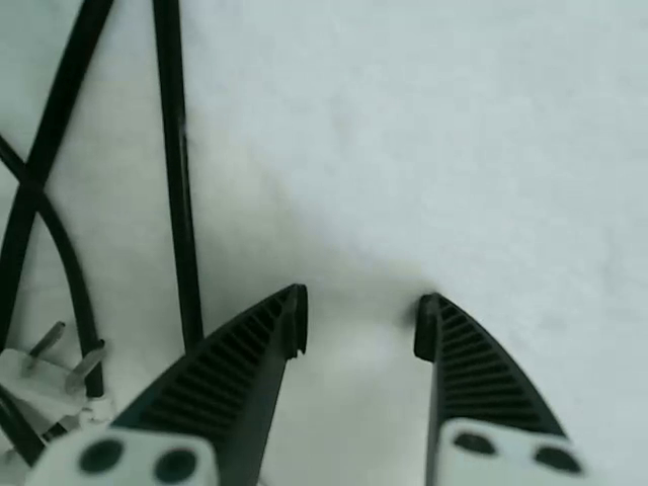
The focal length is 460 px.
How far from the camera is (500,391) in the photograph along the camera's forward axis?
0.282ft

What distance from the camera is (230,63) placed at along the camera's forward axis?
113 mm

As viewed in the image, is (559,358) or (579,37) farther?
(559,358)

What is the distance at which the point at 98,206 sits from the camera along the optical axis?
12.7cm

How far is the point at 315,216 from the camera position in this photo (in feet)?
0.413

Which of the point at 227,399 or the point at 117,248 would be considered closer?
the point at 227,399

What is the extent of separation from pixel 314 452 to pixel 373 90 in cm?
11.7

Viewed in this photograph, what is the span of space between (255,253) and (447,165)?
0.190ft

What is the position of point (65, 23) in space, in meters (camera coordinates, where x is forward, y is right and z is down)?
(0.111, -0.065, -0.053)

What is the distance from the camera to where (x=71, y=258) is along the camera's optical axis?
0.130 meters

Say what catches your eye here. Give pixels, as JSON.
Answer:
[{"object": "white plug", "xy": [51, 369]}]

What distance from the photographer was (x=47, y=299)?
14.0cm

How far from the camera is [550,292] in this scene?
5.16 inches

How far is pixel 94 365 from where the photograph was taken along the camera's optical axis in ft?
0.455

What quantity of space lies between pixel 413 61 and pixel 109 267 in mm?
102

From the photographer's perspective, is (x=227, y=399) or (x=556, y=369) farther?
(x=556, y=369)

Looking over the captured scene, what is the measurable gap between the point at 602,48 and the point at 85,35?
0.124m

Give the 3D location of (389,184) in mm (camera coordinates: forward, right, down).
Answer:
(122, 15, -16)
